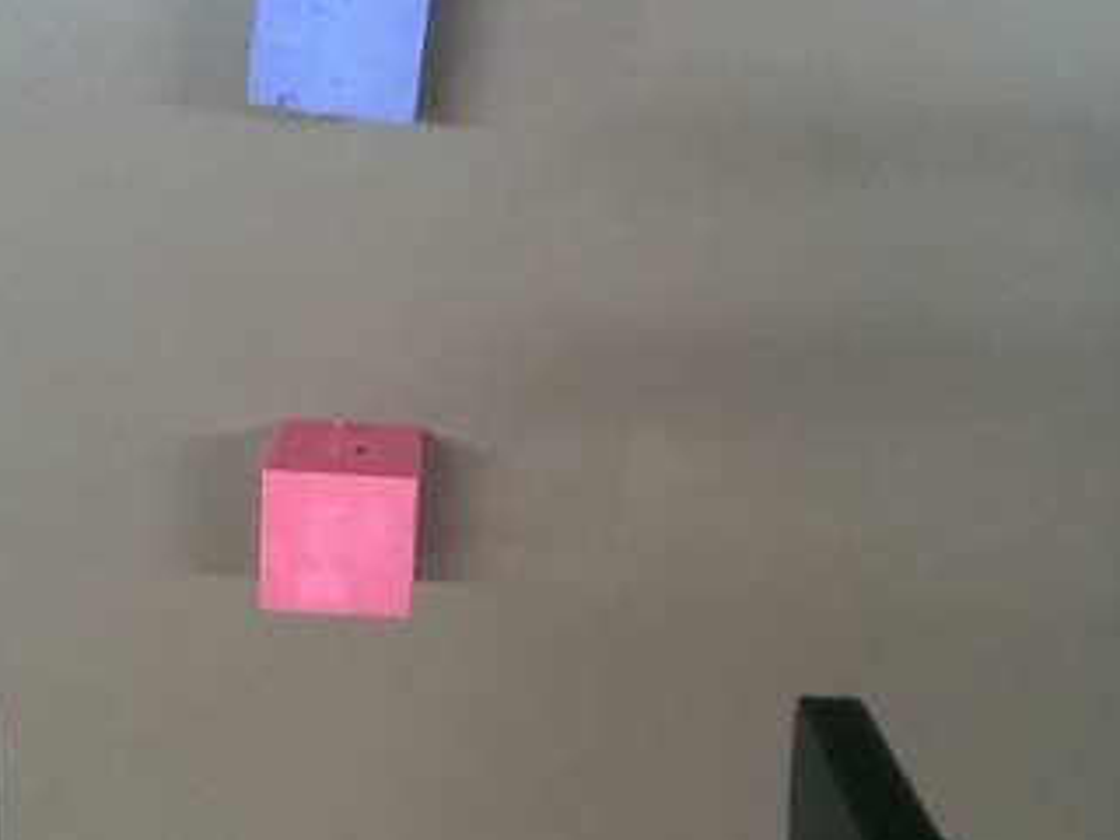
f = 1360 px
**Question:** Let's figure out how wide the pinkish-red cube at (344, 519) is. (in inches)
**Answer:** ~2.4 in

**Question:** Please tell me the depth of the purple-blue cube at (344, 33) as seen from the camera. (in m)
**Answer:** ~0.491 m

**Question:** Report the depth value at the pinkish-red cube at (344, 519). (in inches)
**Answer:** ~20.8 in

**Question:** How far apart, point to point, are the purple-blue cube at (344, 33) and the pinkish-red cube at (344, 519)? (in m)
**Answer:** ~0.187 m

